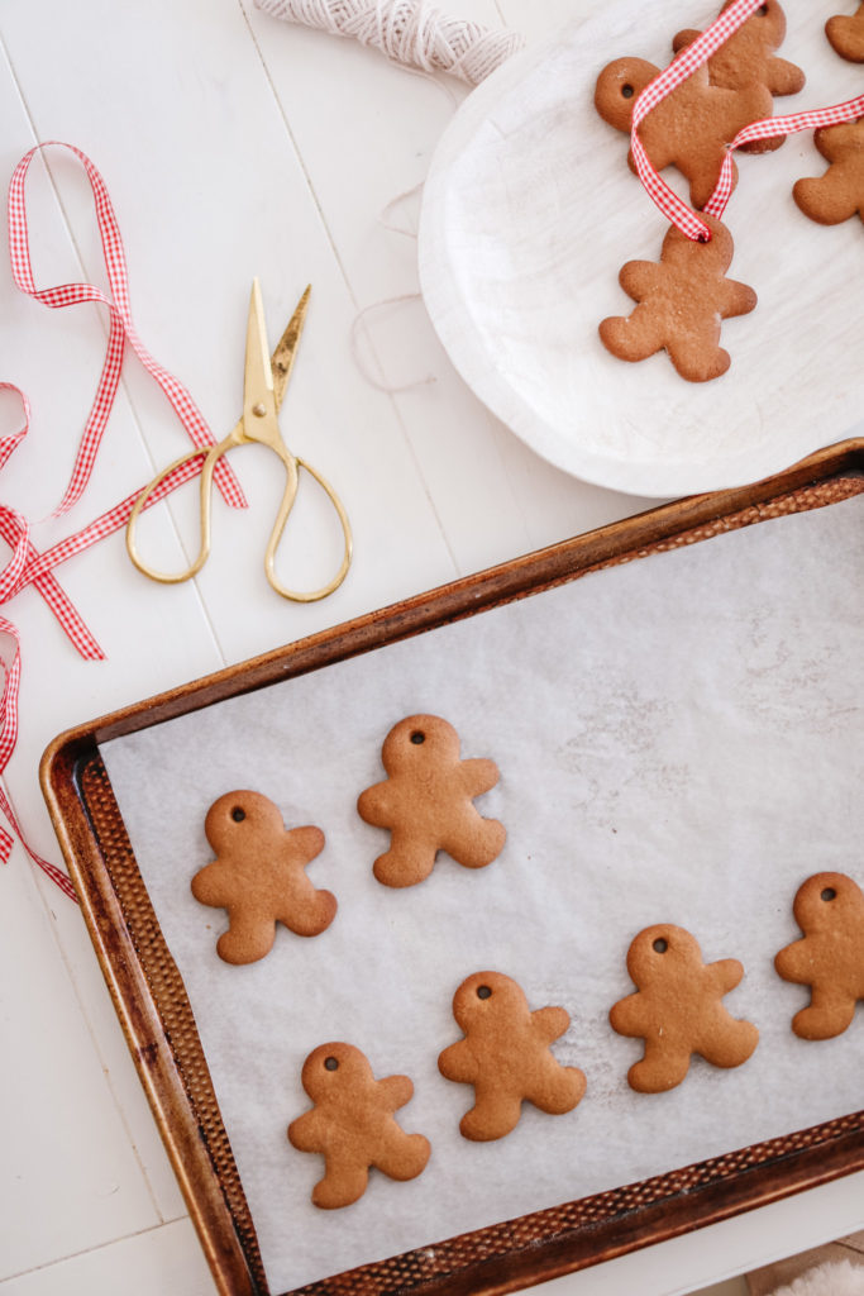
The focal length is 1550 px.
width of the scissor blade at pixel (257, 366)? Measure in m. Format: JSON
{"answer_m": 0.009}
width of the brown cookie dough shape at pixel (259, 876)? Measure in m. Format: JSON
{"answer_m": 0.051}
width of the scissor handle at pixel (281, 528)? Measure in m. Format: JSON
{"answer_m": 0.032}
